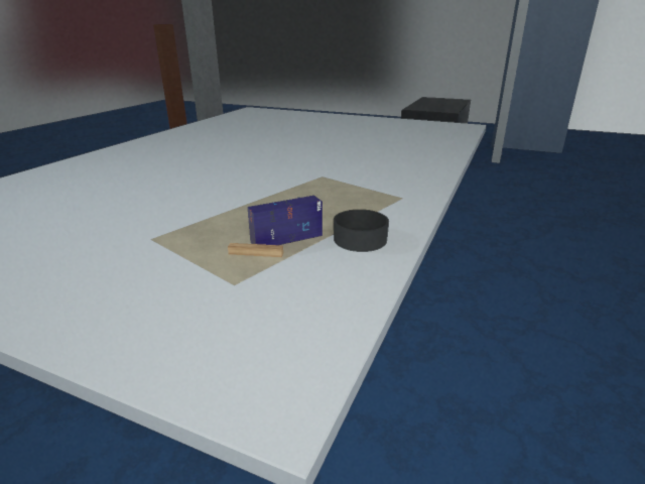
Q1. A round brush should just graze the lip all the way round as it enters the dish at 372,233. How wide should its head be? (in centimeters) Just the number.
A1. 9.6

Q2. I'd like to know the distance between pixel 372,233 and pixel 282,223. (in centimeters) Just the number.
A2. 16.2

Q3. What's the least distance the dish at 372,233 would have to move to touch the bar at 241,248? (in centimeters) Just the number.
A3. 10.1

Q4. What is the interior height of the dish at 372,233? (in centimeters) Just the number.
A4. 3.7

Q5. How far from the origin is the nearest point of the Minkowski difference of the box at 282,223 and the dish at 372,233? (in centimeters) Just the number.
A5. 2.1

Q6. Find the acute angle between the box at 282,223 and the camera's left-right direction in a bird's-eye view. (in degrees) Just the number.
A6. 26

